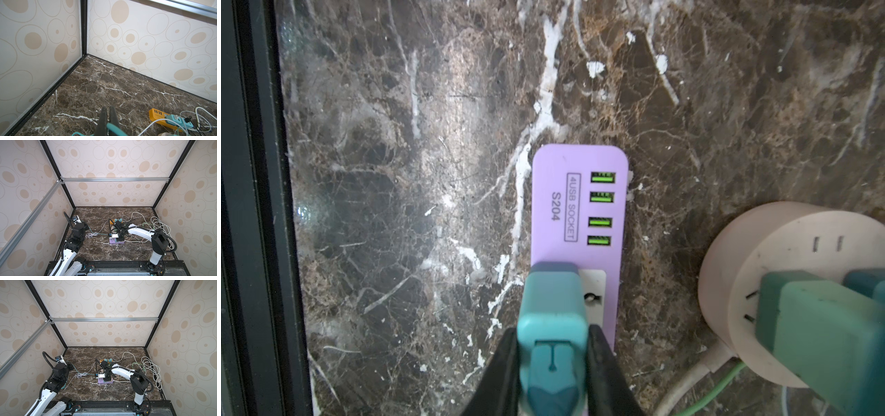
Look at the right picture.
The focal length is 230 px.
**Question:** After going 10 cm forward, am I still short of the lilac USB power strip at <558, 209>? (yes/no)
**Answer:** no

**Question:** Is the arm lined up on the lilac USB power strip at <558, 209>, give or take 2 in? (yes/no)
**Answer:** yes

